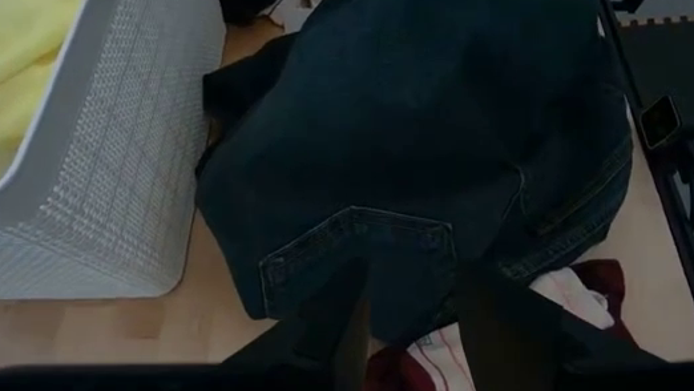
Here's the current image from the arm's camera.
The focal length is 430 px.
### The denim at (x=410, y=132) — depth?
Approximately 25.8 centimetres.

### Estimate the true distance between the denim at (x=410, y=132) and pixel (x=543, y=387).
Straight line: 20.8 centimetres.

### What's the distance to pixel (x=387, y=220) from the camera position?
Close to 27.8 centimetres.

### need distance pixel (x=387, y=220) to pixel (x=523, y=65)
Around 12.2 centimetres, point to point.

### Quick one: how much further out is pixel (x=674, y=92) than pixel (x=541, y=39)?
Depth difference is 16.2 centimetres.

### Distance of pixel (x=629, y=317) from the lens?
35.6 centimetres.

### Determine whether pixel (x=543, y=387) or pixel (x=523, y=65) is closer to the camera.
Pixel (x=543, y=387), it seems.

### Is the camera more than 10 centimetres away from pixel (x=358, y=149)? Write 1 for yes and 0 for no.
1

